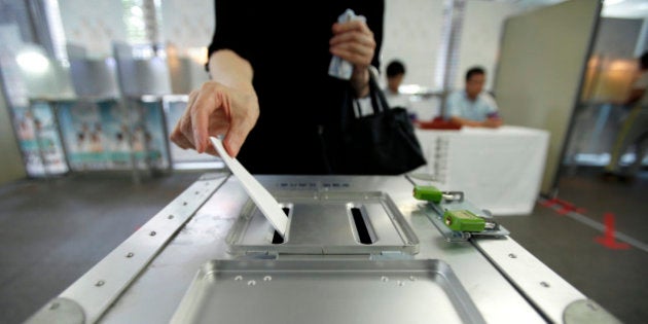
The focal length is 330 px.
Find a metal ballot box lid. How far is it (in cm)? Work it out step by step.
Position in the image: (326, 225)
Endpoints: (234, 227), (406, 223)
Apparent span = √((406 - 234)² + (227 - 223)²) = 172 px
Real span ≈ 27.4 cm
Distance from the camera = focal length · real span / apparent span = 330 · 27.4 / 172 = 52.6 cm
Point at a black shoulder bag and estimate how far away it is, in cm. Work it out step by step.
Position in the image: (373, 139)
Endpoints: (324, 136), (420, 144)
Apparent span = √((420 - 324)² + (144 - 136)²) = 96 px
Real span ≈ 24.2 cm
Distance from the camera = focal length · real span / apparent span = 330 · 24.2 / 96 = 83.2 cm
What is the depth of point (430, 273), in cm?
44.3
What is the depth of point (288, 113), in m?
0.895
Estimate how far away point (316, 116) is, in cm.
88.8
